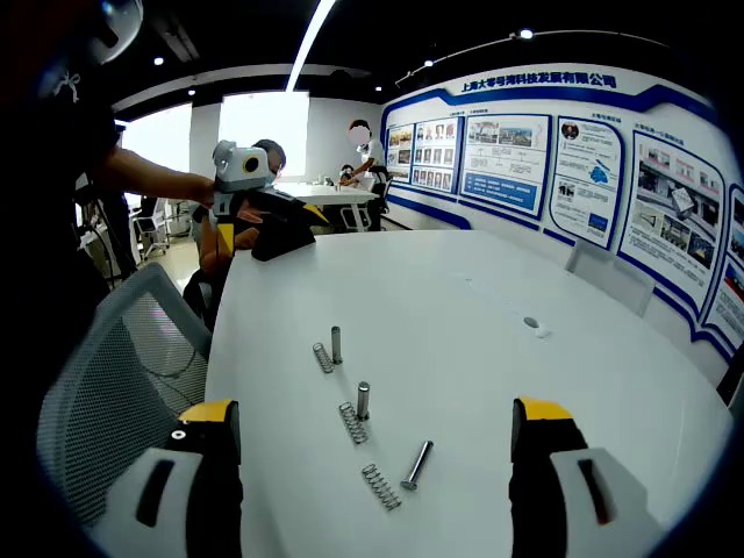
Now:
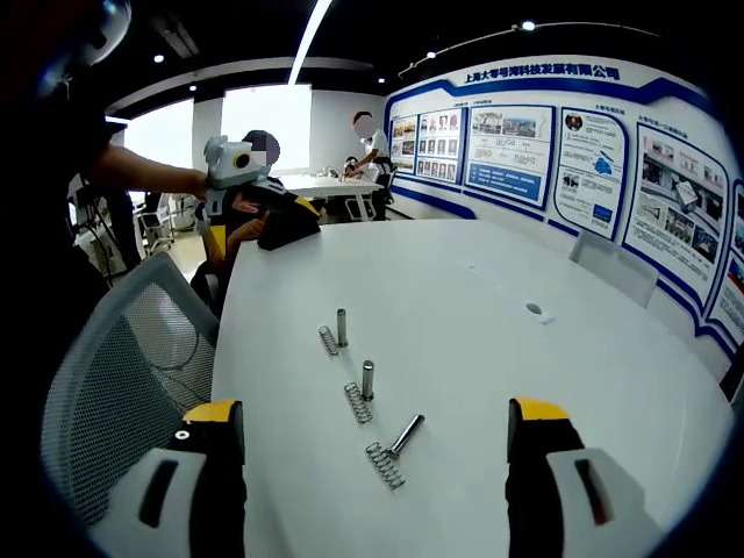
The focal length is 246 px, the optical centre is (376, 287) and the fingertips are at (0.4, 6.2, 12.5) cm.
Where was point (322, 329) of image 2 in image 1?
[316, 346]
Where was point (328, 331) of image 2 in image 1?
[322, 348]
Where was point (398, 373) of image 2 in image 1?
[393, 392]
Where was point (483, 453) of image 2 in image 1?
[482, 470]
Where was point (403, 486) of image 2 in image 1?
[400, 506]
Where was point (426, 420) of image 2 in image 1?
[434, 445]
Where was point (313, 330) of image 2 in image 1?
[307, 347]
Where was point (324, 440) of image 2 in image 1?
[319, 459]
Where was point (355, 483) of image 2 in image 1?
[351, 503]
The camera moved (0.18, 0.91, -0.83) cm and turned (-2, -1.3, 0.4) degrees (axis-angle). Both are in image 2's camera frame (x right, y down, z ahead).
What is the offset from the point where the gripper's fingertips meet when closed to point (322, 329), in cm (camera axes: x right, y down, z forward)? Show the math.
In image 1: (316, 346)
Lens distortion: small
Corrected for the turn = (316, 346) rotated by (2, 1.3, -0.4) degrees = (323, 337)
Parallax in y = 337 − 329 = 8 px, too small to triangulate
Depth ≈ 35.8 cm
Right of the camera ≈ -8.1 cm
Down from the camera ≈ 6.3 cm
Offset = (right, down, depth) − fingertips = (-8.1, 6.3, 35.8) − (0.4, 6.2, 12.5) = (-8.5, 0.1, 23.3) cm
Is that point where the fingertips would close? no
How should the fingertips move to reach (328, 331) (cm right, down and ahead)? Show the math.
In image 1: (322, 348)
Lens distortion: small
Corrected for the turn = (322, 348) rotated by (2, 1.3, -0.4) degrees = (329, 339)
Parallax in y = 339 − 331 = 8 px, too small to triangulate
Depth ≈ 35.5 cm
Right of the camera ≈ -7.1 cm
Down from the camera ≈ 6.6 cm
Offset = (right, down, depth) − fingertips = (-7.1, 6.6, 35.5) − (0.4, 6.2, 12.5) = (-7.5, 0.4, 23.0) cm
Is that point where the fingertips would close? no
